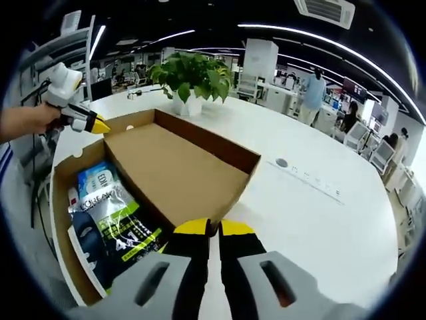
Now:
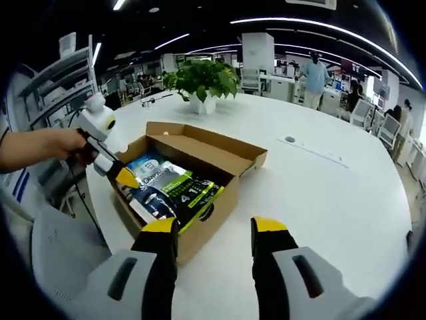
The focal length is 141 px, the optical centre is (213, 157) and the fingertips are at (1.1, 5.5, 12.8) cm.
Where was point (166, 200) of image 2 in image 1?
[100, 242]
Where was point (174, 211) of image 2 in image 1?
[105, 259]
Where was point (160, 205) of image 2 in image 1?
[93, 245]
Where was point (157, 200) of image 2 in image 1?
[91, 237]
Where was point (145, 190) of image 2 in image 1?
[84, 217]
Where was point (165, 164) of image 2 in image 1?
[114, 184]
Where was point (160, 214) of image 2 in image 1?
[91, 257]
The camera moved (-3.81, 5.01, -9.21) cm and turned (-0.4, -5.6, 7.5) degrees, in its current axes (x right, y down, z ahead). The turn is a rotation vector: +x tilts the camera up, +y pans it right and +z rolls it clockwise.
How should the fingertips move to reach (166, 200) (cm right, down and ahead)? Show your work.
Match in image 1: (100, 242)
Lens distortion: too large to triangulate
Estimated depth ≈ 21.1 cm
Right of the camera ≈ -7.6 cm
Down from the camera ≈ 6.9 cm
From the fingertips = (right, down, depth) - fingertips = (-7.6, 6.9, 21.1) - (1.1, 5.5, 12.8) = (-8.7, 1.4, 8.3) cm
Is that point where the fingertips would close? no
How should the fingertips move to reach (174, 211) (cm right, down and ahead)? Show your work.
Match in image 1: (105, 259)
Lens distortion: too large to triangulate
Estimated depth ≈ 19.4 cm
Right of the camera ≈ -5.9 cm
Down from the camera ≈ 8.0 cm
From the fingertips = (right, down, depth) - fingertips = (-5.9, 8.0, 19.4) - (1.1, 5.5, 12.8) = (-7.0, 2.5, 6.6) cm
Is that point where the fingertips would close? no
